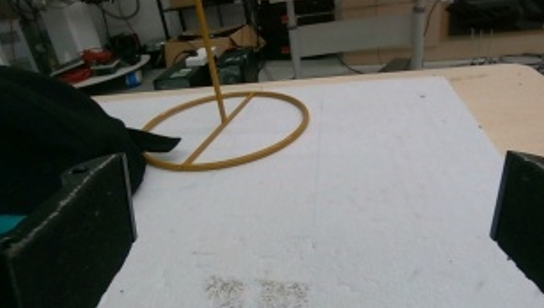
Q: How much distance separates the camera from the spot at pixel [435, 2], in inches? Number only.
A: 87.7
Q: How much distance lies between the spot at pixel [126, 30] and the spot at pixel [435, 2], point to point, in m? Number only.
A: 2.419
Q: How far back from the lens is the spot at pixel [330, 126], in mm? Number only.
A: 331
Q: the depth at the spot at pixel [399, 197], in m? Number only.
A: 0.233
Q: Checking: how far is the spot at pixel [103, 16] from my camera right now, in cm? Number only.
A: 317.1
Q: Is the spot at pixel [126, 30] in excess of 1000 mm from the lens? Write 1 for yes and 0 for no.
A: 1
